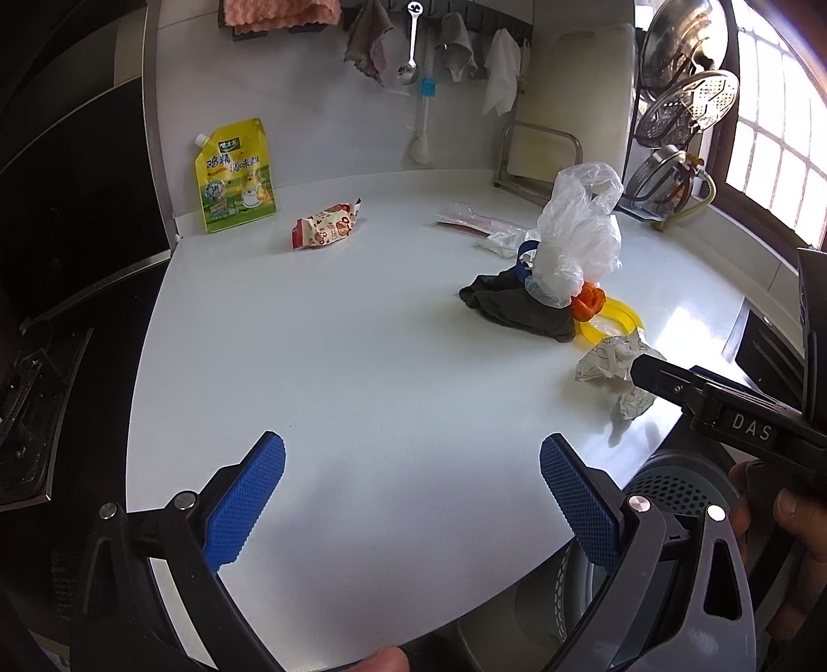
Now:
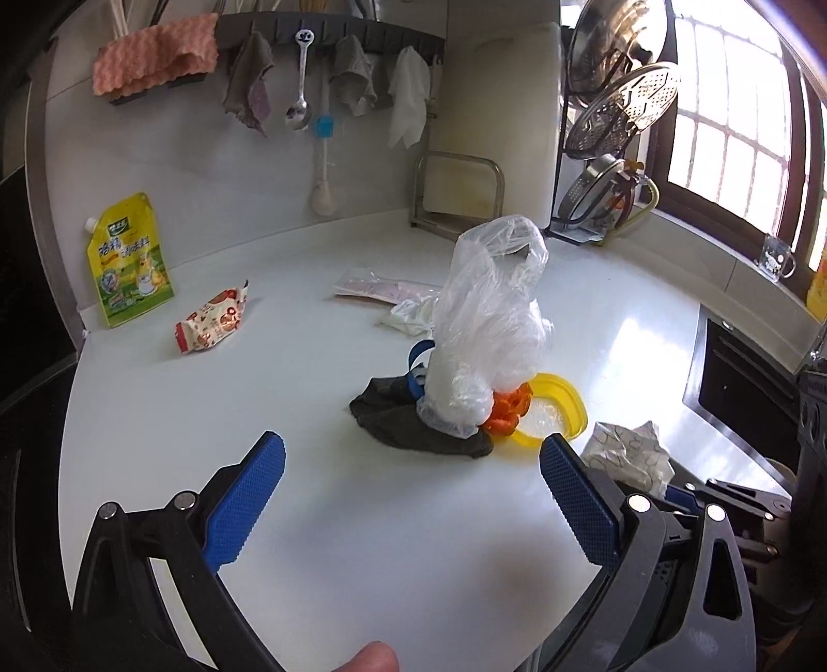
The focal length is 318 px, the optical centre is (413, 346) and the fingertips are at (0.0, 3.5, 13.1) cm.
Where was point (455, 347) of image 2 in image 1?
[557, 239]
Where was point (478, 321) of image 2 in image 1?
[575, 223]
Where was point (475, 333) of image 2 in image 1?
[572, 230]
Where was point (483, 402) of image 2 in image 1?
[577, 276]
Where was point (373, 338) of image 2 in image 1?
[473, 255]
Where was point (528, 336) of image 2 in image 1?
[609, 235]
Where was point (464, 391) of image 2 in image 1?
[565, 265]
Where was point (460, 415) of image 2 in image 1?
[561, 284]
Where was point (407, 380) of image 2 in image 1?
[513, 270]
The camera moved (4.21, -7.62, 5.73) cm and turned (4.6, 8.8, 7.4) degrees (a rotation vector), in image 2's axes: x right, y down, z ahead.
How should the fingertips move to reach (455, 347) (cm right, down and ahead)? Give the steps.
Match in image 1: (557, 239)
Lens distortion: too large to triangulate
Estimated depth ~ 17.7 cm
Right of the camera = (x - centre x) * depth / focal length = (455 - 413) * 17.7 / 318 = 2.3 cm
Down from the camera = (y - centre y) * depth / focal length = (347 - 346) * 17.7 / 318 = 0.1 cm
From the fingertips = (right, down, depth) - fingertips = (2.3, 0.1, 17.7) - (0.0, 3.5, 13.1) = (2.3, -3.4, 4.6) cm
Between the fingers? no
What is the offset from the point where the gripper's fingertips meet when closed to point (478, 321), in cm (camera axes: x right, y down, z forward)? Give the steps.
Match in image 1: (575, 223)
Lens distortion: too large to triangulate
Estimated depth ~ 17.3 cm
Right of the camera = (x - centre x) * depth / focal length = (478 - 413) * 17.3 / 318 = 3.5 cm
Down from the camera = (y - centre y) * depth / focal length = (321 - 346) * 17.3 / 318 = -1.4 cm
From the fingertips = (right, down, depth) - fingertips = (3.5, -1.4, 17.3) - (0.0, 3.5, 13.1) = (3.5, -4.9, 4.2) cm
Between the fingers? no
